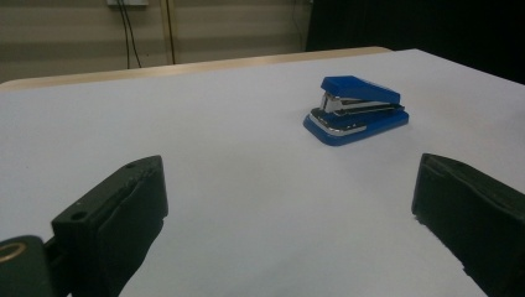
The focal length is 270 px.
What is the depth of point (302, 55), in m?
0.596
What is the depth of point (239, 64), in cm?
52.0
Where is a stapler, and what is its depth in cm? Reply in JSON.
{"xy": [359, 111], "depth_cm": 29.7}
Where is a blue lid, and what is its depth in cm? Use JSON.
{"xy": [347, 87], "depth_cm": 26.9}
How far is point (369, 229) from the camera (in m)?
0.200
